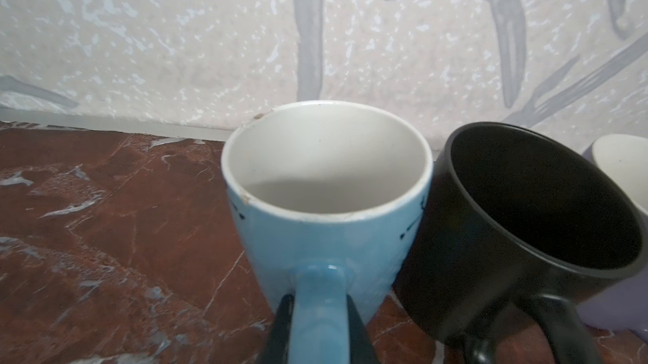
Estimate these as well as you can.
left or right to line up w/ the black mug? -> right
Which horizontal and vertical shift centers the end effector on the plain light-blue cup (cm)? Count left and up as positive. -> (-0.1, 3.7)
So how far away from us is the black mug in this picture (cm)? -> 9.9
